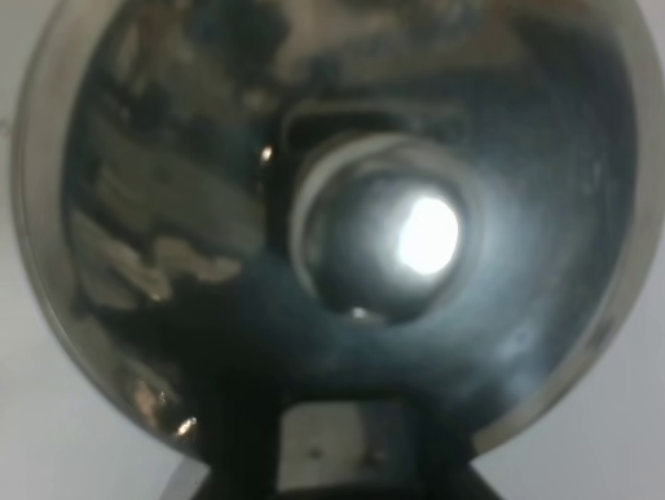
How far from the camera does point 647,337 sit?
0.407 meters

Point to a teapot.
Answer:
(171, 141)

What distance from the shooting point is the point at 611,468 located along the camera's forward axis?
43.2 centimetres

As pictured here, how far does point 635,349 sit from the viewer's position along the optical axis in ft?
1.342

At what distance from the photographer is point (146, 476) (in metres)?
0.435

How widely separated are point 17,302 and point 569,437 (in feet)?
0.996

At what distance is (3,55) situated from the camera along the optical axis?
186mm

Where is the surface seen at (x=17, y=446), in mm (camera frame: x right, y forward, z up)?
(-122, 302, -76)

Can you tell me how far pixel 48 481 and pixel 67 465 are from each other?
1.0cm

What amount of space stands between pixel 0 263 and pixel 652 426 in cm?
33.5

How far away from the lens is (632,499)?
43.6 cm

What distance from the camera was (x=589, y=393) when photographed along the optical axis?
1.377 feet

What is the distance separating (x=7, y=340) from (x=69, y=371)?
0.048 m

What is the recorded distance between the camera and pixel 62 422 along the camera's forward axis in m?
0.321

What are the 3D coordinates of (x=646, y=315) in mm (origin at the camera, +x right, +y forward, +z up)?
(157, 404, -33)
